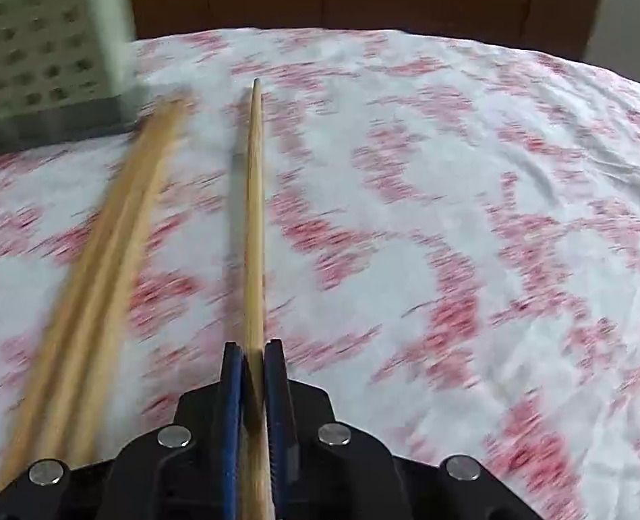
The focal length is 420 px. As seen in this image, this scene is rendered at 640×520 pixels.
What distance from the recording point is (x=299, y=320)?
0.449 feet

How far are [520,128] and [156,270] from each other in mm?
225

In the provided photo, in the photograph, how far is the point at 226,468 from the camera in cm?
6.6

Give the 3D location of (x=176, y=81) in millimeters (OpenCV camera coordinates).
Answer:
(-87, -113, 233)

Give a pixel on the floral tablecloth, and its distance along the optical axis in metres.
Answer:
(525, 251), 0.165 metres

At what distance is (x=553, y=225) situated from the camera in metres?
0.178

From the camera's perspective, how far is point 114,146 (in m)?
0.190

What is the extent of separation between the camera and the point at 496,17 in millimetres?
1206

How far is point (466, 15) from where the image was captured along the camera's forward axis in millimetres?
1201

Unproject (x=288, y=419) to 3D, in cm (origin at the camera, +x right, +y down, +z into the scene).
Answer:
(-0.6, 3.2, 7.9)

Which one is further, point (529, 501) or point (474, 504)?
point (529, 501)

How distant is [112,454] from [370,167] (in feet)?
0.519

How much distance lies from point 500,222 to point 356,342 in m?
0.092

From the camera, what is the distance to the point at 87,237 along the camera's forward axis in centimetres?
15.1

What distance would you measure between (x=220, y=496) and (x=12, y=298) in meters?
0.124

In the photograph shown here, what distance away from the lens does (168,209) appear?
164mm

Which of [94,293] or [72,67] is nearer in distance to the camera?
[94,293]

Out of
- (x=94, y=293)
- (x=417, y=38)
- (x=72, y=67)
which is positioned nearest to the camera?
(x=94, y=293)
